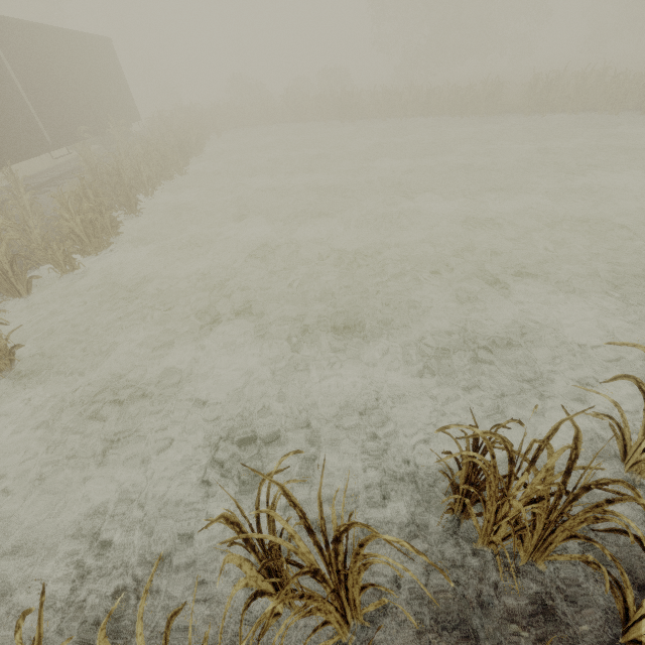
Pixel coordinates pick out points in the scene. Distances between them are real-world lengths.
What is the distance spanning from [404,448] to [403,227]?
6.82 meters

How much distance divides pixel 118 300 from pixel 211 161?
13.7 m

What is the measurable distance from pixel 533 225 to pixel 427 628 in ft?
28.9

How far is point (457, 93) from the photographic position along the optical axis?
1867cm

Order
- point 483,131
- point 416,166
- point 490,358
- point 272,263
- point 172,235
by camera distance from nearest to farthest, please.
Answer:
point 490,358
point 272,263
point 172,235
point 416,166
point 483,131

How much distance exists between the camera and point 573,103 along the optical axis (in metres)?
16.1

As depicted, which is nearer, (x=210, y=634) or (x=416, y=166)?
(x=210, y=634)

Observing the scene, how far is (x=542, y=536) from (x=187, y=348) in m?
5.25

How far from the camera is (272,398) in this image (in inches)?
176

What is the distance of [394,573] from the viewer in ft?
8.79

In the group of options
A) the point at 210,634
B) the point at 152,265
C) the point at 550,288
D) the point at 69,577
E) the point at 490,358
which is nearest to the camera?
the point at 210,634

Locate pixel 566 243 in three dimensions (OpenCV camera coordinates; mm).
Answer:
(5512, -1784, 7273)

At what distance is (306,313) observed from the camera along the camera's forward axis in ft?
20.0

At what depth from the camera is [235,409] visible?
14.3ft

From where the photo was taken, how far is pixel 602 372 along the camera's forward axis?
164 inches

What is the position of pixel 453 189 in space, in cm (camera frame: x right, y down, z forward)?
(439, -446, 1086)

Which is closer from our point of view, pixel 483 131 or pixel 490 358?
pixel 490 358

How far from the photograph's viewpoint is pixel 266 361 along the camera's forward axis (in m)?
5.12

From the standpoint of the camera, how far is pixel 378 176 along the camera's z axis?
1277 centimetres

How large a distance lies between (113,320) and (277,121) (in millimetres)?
25664

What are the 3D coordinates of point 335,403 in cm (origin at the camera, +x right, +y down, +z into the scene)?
(17, 107, 427)

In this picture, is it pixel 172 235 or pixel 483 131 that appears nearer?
pixel 172 235
